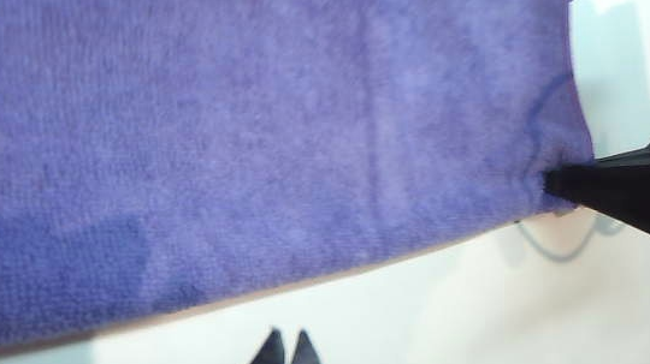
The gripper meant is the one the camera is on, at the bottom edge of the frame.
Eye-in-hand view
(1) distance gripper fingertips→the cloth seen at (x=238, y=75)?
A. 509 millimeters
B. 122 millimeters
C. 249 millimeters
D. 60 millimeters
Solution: B.
